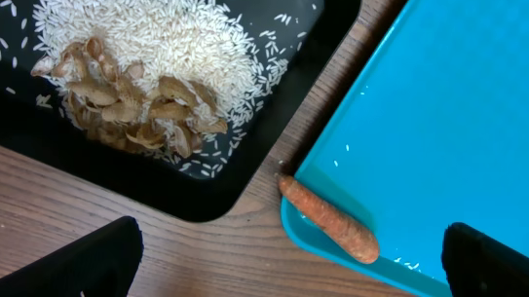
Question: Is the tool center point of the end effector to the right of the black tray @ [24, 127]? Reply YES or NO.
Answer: YES.

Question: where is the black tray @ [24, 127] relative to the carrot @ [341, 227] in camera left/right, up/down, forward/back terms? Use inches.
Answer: 8.0 left, 3.1 up, 1.9 back

